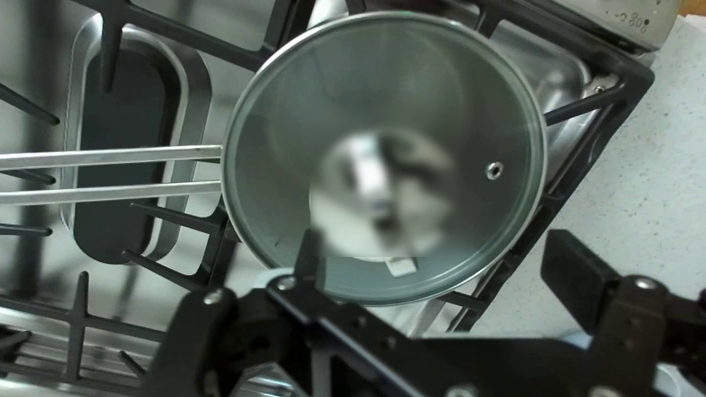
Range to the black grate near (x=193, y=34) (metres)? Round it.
roughly 0.27m
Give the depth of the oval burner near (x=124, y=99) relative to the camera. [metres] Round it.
roughly 0.34m
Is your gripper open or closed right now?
My gripper is open, with its two black fingers spread apart.
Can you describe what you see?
I see a pot with a clear glass lid and a long metal handle sitting on a stovetop with black grates, beside a pale speckled countertop, with my black gripper in the foreground.
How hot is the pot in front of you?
I can't tell how hot the pot is just from looking at it.
